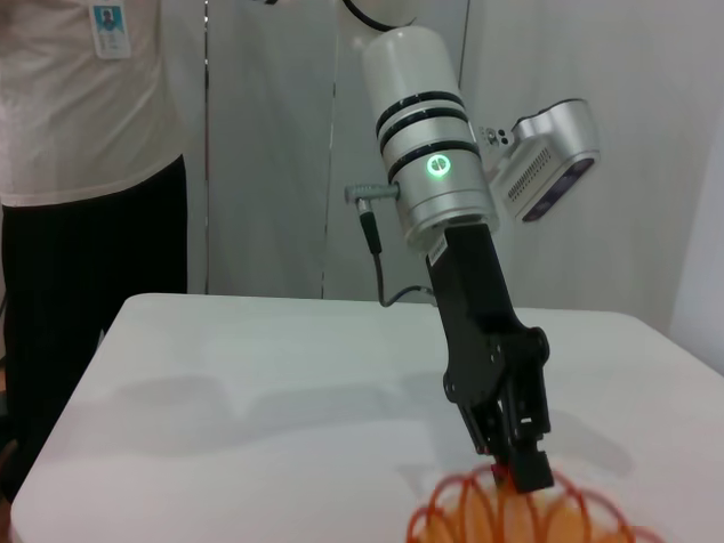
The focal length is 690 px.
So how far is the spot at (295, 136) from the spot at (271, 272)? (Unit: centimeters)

Around 31.4 cm

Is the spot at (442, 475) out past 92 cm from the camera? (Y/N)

N

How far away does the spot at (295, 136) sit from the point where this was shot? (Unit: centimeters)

Around 147.6 cm

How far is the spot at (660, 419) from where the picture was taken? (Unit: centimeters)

Around 57.3 cm

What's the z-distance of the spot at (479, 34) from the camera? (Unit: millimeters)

Around 1345 mm

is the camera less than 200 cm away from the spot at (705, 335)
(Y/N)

Y

